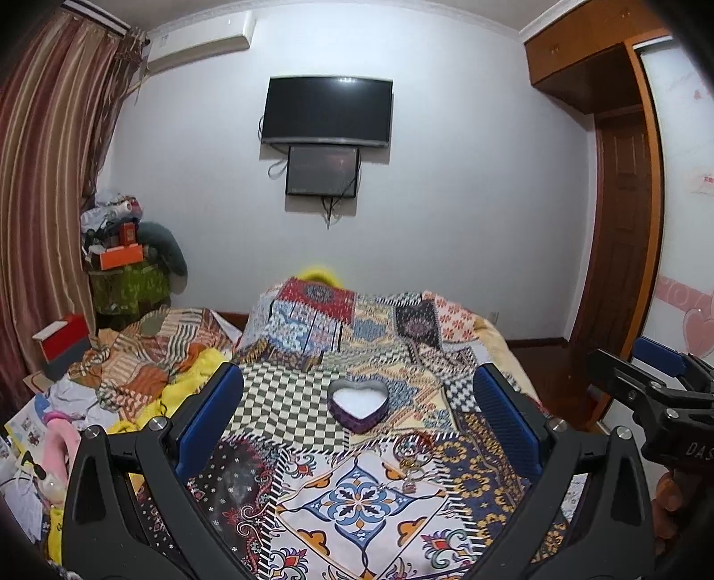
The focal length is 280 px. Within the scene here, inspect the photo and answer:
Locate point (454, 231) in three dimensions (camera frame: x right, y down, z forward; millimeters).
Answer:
(607, -349, 1620)

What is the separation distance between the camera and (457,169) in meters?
1.506

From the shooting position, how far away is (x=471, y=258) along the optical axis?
65.98 inches

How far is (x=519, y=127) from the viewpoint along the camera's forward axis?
1.421m

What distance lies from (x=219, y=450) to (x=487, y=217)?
5.897 ft

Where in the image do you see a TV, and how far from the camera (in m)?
[327,112], 1.317 m

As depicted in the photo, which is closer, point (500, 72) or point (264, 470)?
point (264, 470)

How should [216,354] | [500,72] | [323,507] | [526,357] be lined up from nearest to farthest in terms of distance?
[323,507], [216,354], [500,72], [526,357]

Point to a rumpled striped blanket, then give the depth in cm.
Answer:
[147,353], 77.9 cm

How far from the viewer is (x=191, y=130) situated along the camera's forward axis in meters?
1.334

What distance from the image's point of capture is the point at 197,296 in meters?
1.648

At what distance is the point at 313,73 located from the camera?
1294 millimetres

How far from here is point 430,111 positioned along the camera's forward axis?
139.4 cm

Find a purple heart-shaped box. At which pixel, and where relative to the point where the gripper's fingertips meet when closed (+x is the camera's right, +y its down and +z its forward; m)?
[358, 405], offset (0.001, 0.153, 0.280)

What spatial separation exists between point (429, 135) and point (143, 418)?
1848mm

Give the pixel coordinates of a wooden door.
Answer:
(620, 241)

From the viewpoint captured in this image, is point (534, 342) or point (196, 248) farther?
point (534, 342)

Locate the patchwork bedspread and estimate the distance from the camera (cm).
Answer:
(357, 504), 21.9 cm

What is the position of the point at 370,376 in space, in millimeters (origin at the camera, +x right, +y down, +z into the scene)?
(24, 169, 505)

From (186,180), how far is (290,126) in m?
0.766

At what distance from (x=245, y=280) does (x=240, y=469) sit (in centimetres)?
151.8

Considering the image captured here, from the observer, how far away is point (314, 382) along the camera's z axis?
1.536ft
